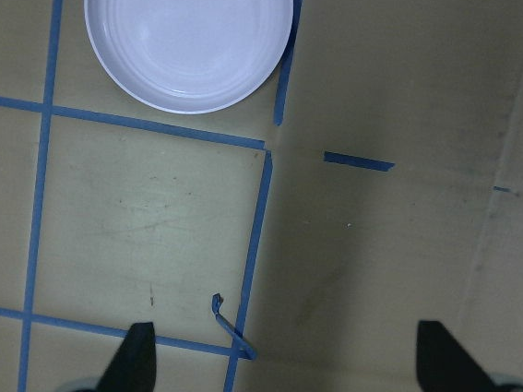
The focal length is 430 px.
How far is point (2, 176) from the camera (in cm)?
46.5
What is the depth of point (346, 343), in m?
0.485
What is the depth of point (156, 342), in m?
0.491
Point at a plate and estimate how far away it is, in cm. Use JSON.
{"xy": [190, 25], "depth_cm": 42.8}
